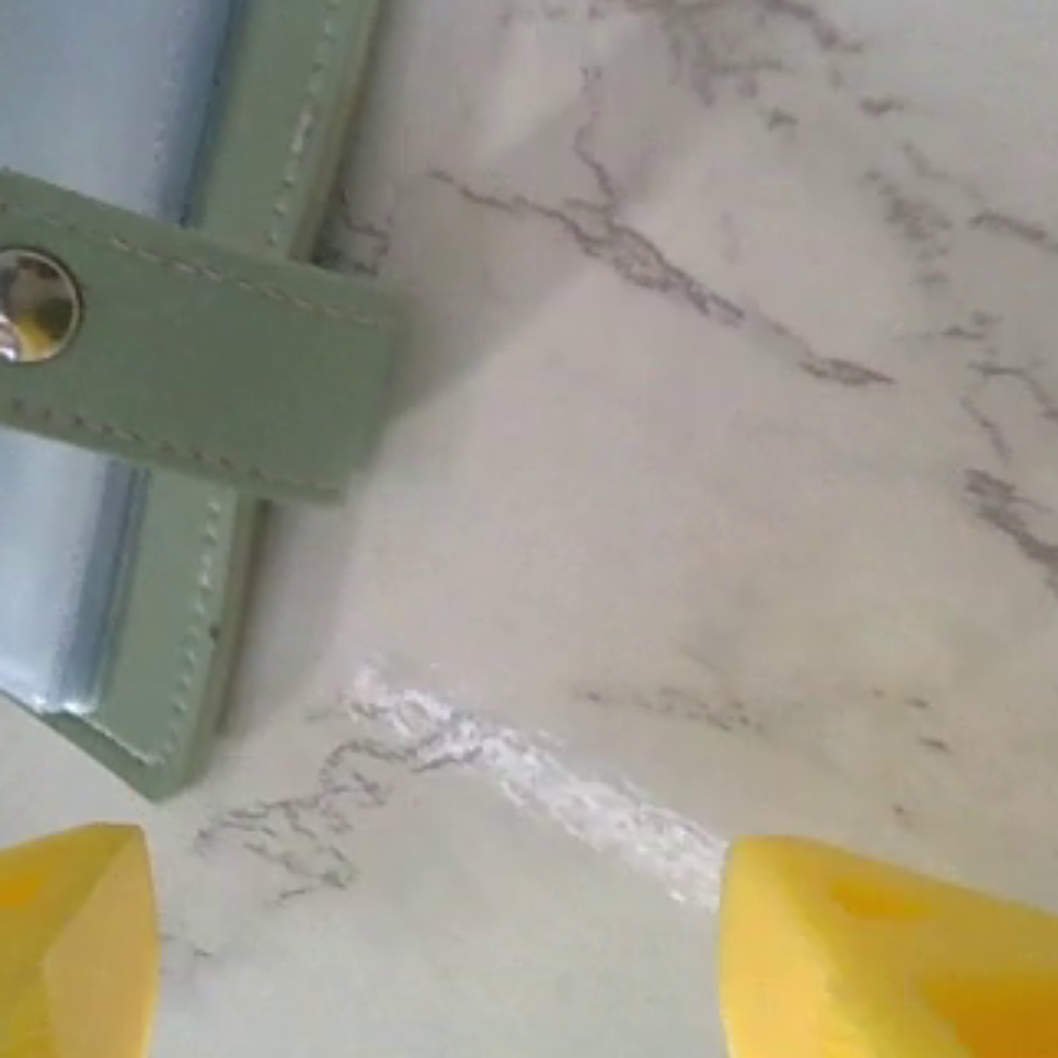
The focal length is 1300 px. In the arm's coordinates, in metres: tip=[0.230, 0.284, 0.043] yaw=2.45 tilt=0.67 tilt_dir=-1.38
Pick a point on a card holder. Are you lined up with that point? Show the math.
Card holder: pixel (221, 372)
Spot straight below the gripper: (622, 778)
Error right in the picture: about -0.031 m
Error up in the picture: about 0.037 m
Picture right, in the arm's axes = (cos(yaw), sin(yaw)) = (cos(2.45), sin(2.45)) = (-0.770, 0.638)
Picture up, in the arm's axes = (-sin(yaw), cos(yaw)) = (-0.638, -0.770)
Move = error right * picture right + error up * picture up = -0.031 * (-0.770, 0.638) + 0.037 * (-0.638, -0.770) = (0.000, -0.048) m
Goal = tip + move = (0.230, 0.284) + (0.000, -0.048) = (0.230, 0.236) m
Length of the move = sqrt(0.000^2 + (-0.048)^2) = 0.048 m
Lined up (within 0.02 m)? 0.048 >= 0.02, so no
